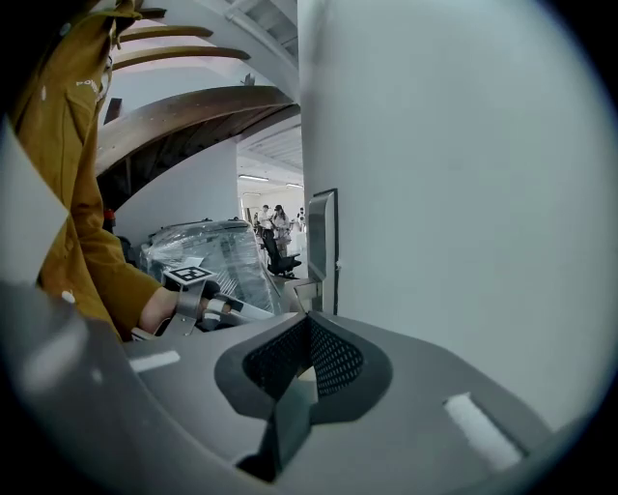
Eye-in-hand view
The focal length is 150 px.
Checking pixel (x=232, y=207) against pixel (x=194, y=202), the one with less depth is pixel (x=194, y=202).
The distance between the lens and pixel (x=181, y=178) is 142 cm.
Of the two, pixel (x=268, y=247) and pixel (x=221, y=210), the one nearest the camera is pixel (x=221, y=210).
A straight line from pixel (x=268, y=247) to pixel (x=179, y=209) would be 160 cm long.
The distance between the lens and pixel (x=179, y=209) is 146 cm.
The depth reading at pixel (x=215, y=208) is 194 cm.
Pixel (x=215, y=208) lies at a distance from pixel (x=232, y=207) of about 30 cm.
